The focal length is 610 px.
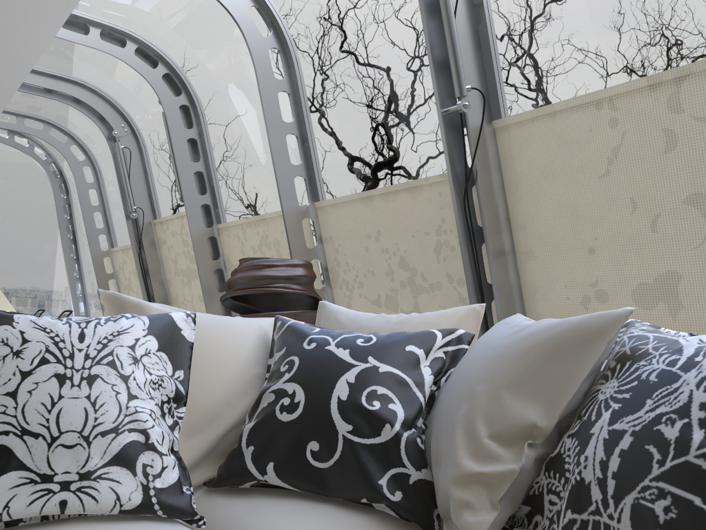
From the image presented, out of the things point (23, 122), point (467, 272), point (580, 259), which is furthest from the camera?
point (23, 122)

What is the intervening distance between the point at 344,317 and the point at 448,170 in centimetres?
128

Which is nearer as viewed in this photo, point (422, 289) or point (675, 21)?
point (675, 21)

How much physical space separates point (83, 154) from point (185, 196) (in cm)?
344

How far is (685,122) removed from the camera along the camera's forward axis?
7.71ft

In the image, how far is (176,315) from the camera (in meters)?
1.59

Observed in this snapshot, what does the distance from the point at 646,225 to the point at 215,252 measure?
3951 millimetres

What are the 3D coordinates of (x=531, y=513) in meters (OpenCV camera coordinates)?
(0.34, 0.48, 1.18)

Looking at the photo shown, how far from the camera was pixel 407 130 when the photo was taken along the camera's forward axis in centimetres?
357

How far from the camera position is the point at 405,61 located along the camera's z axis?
11.4 ft

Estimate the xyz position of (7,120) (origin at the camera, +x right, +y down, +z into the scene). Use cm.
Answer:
(-432, -181, 766)

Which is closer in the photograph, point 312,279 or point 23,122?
point 312,279

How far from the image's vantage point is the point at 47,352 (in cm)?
129

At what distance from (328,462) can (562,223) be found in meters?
1.89

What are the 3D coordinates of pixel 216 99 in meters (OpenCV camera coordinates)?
(-1.15, -1.41, 5.19)

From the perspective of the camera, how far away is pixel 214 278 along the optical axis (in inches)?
220

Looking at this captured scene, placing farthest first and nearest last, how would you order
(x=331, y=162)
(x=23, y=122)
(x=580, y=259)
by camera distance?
(x=23, y=122) → (x=331, y=162) → (x=580, y=259)

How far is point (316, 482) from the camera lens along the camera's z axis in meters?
1.39

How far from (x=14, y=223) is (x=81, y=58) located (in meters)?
4.26

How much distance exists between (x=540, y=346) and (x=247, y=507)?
0.73m

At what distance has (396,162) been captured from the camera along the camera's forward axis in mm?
3691

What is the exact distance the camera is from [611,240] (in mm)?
2674

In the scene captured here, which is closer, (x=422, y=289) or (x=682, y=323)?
(x=682, y=323)
